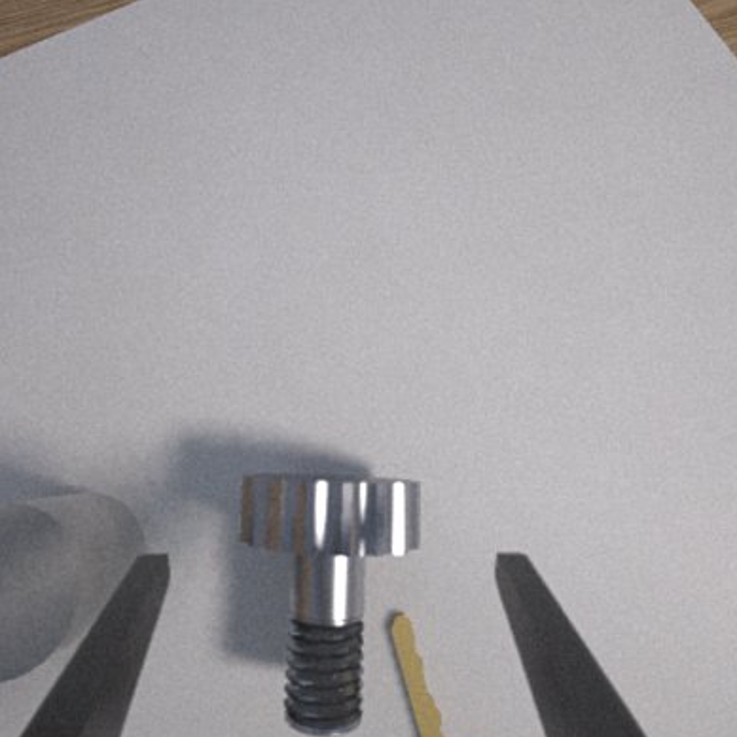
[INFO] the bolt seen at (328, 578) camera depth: 0.137 meters
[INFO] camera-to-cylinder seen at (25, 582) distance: 0.130 meters
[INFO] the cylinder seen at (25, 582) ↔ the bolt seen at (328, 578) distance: 0.073 meters
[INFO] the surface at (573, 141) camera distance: 0.192 meters
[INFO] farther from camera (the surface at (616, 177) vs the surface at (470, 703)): the surface at (616, 177)
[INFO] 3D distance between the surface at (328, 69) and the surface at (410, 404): 0.131 meters
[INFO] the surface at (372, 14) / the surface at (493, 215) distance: 0.096 meters
